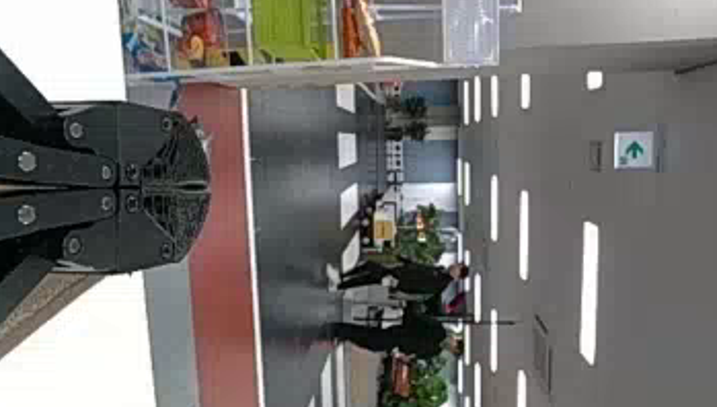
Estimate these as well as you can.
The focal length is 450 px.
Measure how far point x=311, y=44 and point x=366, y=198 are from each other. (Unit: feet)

That's roughly 27.5ft.

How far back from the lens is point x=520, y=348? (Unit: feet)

About 21.8ft.

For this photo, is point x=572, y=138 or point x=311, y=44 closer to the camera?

Point x=311, y=44 is nearer the lens.

